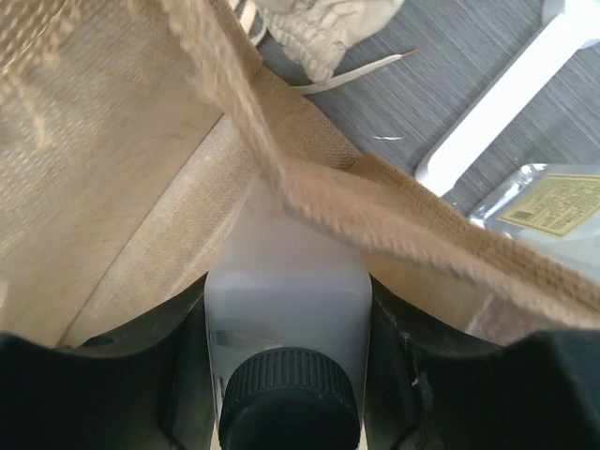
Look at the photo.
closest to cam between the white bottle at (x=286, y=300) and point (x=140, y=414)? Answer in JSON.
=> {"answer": "point (x=140, y=414)"}
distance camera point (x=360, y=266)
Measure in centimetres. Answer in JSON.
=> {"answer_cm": 10.3}
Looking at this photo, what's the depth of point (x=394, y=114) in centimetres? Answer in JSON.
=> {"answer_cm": 31.1}
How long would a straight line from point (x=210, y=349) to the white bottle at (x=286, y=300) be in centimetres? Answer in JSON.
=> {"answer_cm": 2.9}
